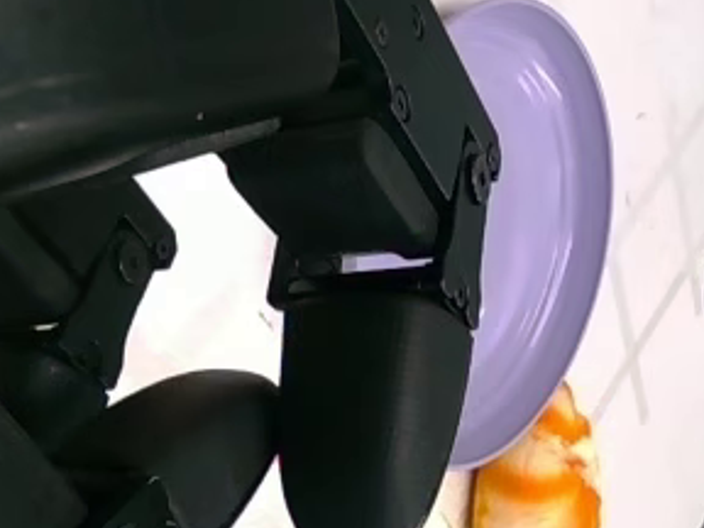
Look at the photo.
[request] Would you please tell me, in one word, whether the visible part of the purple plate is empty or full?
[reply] Empty
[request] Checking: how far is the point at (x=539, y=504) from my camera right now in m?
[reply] 0.467 metres.
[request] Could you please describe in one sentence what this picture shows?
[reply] Black robotic fingers are seen close up over a light surface, with a shiny purple plate behind them and an orange and cream item partly in view at the bottom.
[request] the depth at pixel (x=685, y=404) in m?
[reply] 0.711 metres.
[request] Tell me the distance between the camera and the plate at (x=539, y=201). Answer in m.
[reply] 0.471 metres.
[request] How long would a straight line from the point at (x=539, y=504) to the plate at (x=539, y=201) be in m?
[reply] 0.148 metres.
